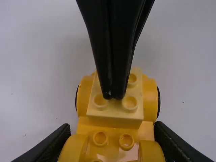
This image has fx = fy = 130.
<question>What up/down adjustment of the end effector, in its own frame, centers it on the pale-yellow block seen at (114, 114)?
Options: 2.5 cm up | 2.5 cm down</question>
<answer>2.5 cm up</answer>
<question>Say the depth of the pale-yellow block seen at (114, 114).
Options: 31.0 cm | 15.0 cm | 7.2 cm</question>
<answer>7.2 cm</answer>
